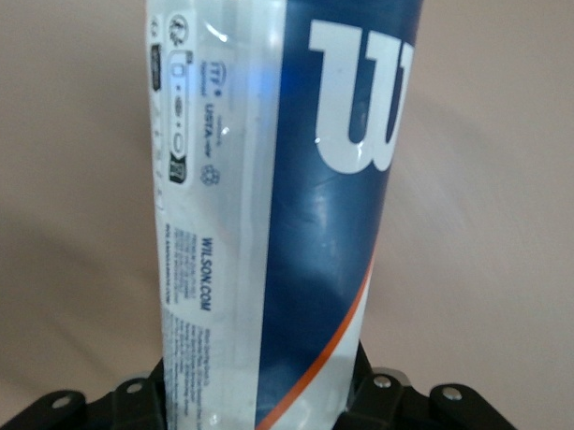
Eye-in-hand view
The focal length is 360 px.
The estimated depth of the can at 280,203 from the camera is 8.2 centimeters.
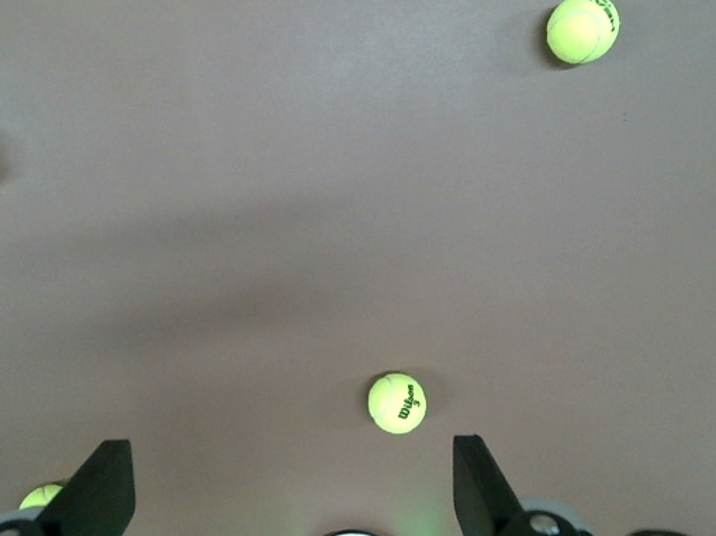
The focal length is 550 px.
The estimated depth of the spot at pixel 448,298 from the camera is 65.5 centimeters.
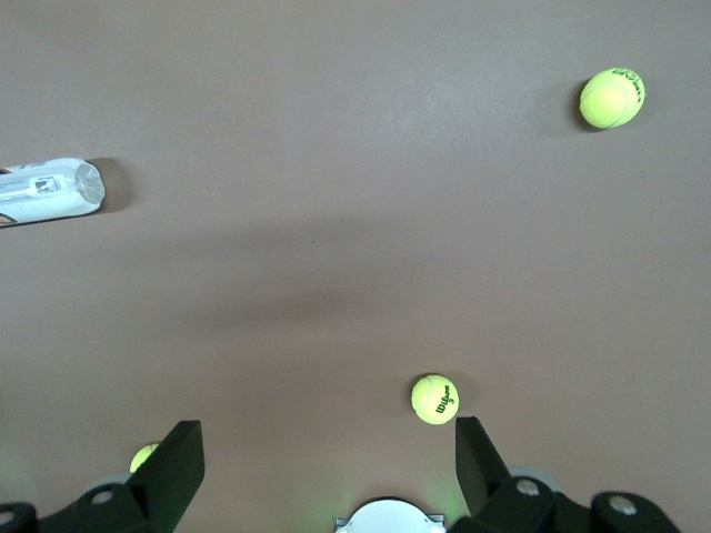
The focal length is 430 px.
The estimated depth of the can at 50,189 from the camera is 54.6 centimeters.
